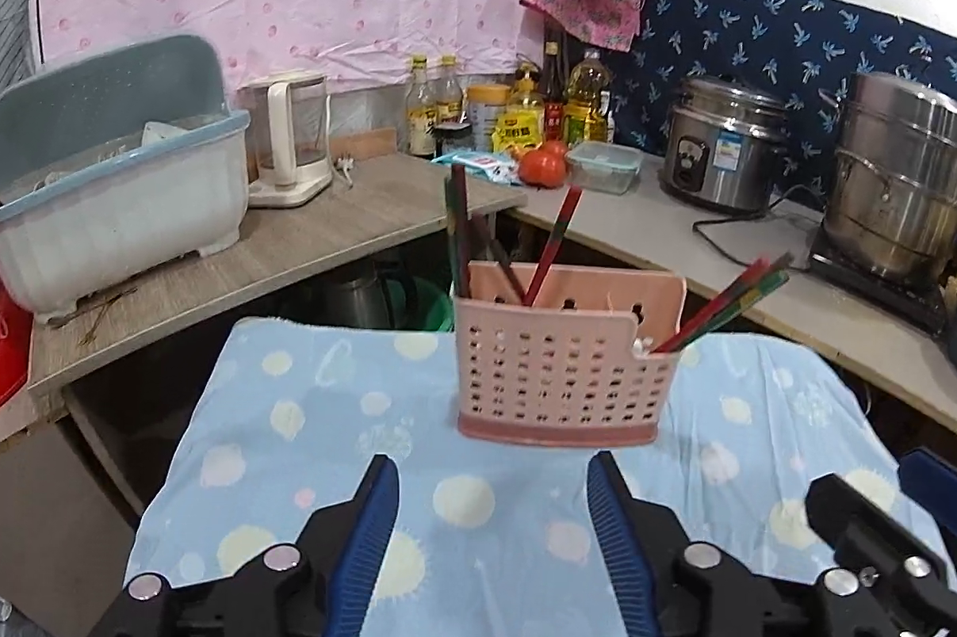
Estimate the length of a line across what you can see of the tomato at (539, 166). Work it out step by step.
Physical size ≈ 9.6 cm
Edge pixels: (518, 163), (566, 171)
Size in the image = √((566 - 518)² + (171 - 163)²) = 49 px
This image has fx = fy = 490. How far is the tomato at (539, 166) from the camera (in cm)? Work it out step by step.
Distance from the camera = focal length · physical size / size in the image = 490 · 9.6 / 49 = 96.0 cm
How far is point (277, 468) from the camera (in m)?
0.391
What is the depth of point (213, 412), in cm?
43.0
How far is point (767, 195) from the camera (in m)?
0.874
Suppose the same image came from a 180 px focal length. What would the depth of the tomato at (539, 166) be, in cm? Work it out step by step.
Distance from the camera = focal length · physical size / size in the image = 180 · 9.6 / 49 = 35.3 cm
